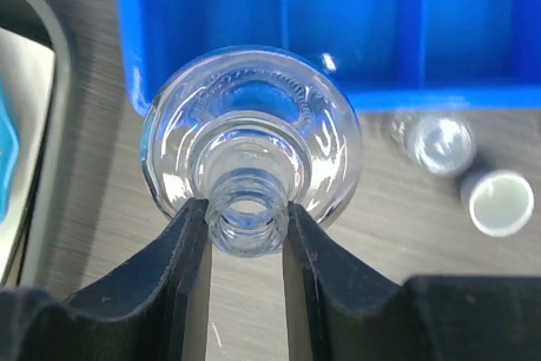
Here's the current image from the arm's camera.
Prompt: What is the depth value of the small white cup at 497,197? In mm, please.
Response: 334 millimetres

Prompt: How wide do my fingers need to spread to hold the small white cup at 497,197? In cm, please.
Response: 4.7 centimetres

